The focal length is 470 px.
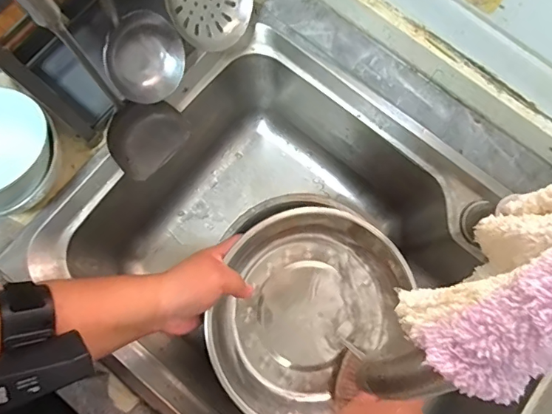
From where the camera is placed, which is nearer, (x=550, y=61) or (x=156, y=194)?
(x=550, y=61)

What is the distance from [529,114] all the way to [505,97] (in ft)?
0.101

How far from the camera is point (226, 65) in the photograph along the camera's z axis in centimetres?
58.0

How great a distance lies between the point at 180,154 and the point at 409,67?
32.3 cm

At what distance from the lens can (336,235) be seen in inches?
19.53

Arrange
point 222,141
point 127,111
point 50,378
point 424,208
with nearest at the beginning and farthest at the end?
1. point 50,378
2. point 127,111
3. point 424,208
4. point 222,141

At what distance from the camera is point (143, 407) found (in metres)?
0.492

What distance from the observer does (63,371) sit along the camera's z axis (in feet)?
1.058

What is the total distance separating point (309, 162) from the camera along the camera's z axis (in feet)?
2.452

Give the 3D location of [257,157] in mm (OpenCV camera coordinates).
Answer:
(-29, -80, 743)

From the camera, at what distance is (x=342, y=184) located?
0.740m

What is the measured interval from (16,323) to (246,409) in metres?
0.220

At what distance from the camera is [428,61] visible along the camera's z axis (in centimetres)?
53.9

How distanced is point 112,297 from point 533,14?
439 mm

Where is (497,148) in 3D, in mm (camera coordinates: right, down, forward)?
(259, -68, 542)

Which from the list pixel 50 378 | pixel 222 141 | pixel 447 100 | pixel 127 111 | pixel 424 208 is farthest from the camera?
pixel 222 141

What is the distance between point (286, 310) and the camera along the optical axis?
19.07 inches

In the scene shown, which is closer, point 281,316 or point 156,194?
point 281,316

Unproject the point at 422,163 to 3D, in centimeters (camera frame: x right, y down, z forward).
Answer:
(17.2, -5.2, 54.9)

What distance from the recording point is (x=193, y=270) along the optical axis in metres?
0.418

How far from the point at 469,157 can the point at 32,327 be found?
1.557ft

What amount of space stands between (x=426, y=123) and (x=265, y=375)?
1.117ft

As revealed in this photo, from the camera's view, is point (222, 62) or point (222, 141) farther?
point (222, 141)
